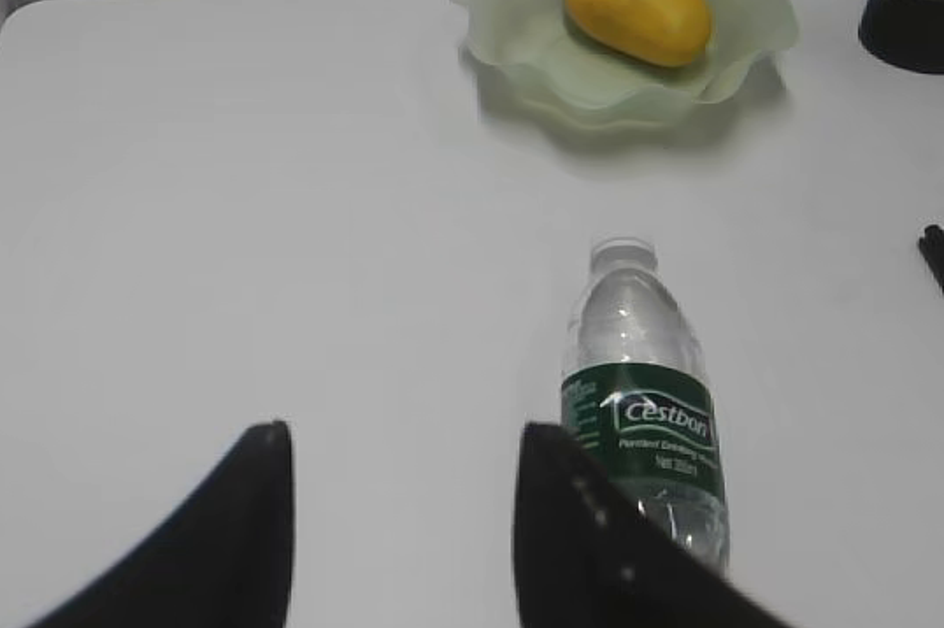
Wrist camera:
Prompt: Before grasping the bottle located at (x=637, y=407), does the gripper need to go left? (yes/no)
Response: No.

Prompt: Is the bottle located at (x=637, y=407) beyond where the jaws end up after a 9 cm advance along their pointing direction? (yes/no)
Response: Yes.

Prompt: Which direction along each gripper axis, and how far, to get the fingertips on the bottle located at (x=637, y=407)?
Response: 9.6 cm right, then 10.4 cm down, then 19.3 cm forward.

